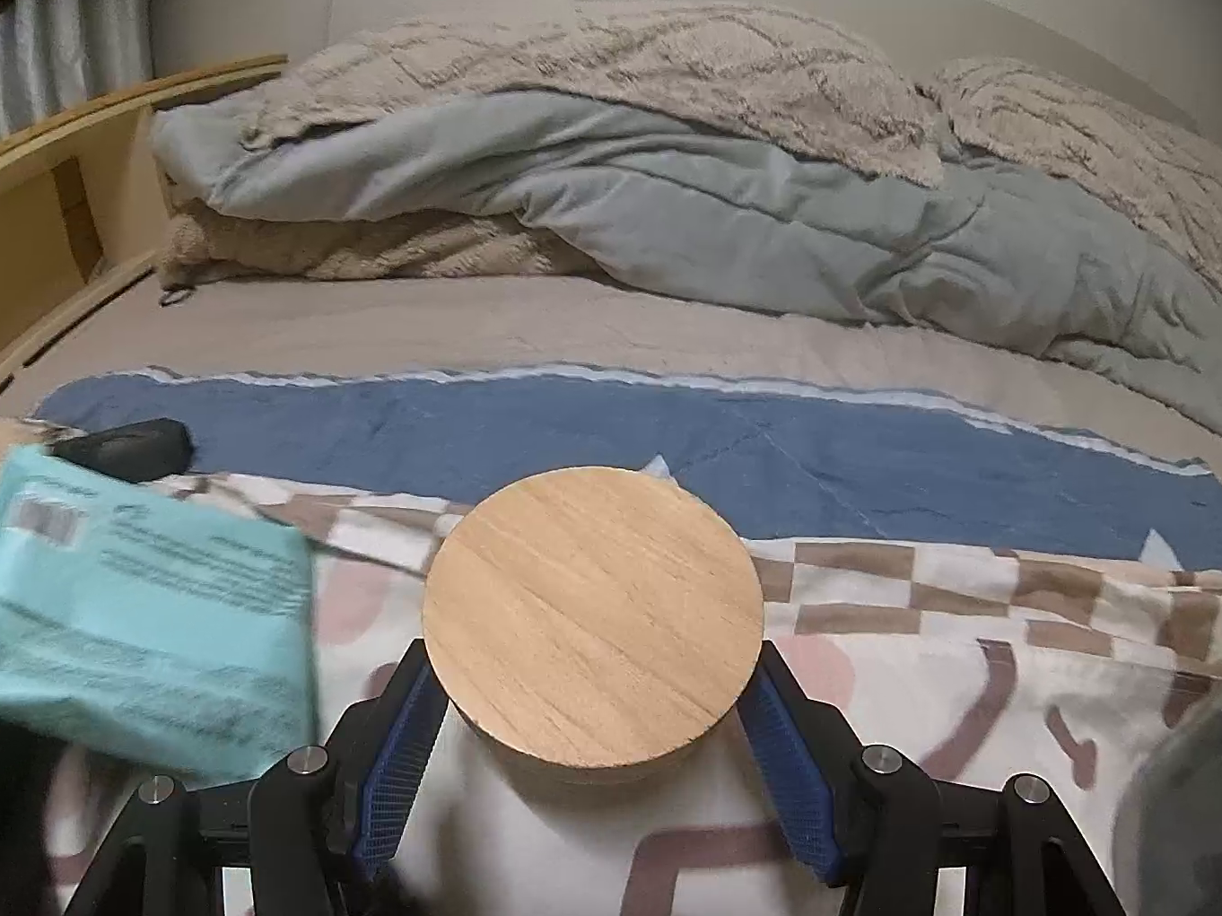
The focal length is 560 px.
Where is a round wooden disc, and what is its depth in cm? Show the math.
Pixel: (591, 606)
Edge pixels: (428, 579), (756, 656)
Size in the image = √((756 − 428)² + (656 − 579)²) = 337 px
Physical size ≈ 6.5 cm
Depth = focal length × physical size / size in the image = 560 × 6.5 / 337 = 10.8 cm
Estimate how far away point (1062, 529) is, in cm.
17.0
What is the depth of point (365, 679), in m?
0.15
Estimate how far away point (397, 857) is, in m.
0.12
